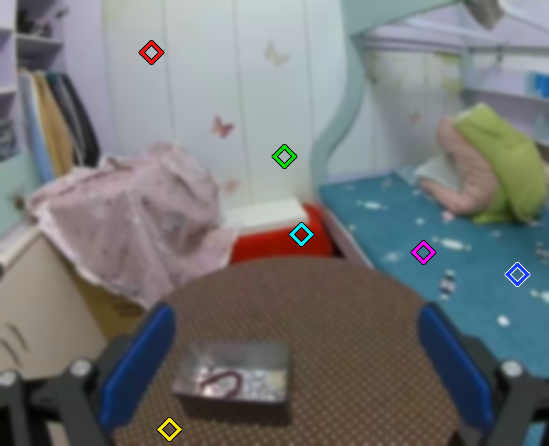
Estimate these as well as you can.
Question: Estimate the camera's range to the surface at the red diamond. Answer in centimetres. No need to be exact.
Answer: 138 centimeters

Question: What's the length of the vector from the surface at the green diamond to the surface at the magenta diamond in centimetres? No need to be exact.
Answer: 99 centimeters

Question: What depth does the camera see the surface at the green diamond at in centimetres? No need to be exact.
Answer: 175 centimeters

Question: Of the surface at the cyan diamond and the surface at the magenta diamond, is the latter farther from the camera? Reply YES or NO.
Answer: NO

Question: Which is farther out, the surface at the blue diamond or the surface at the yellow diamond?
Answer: the surface at the blue diamond

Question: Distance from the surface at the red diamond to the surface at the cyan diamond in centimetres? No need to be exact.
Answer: 131 centimeters

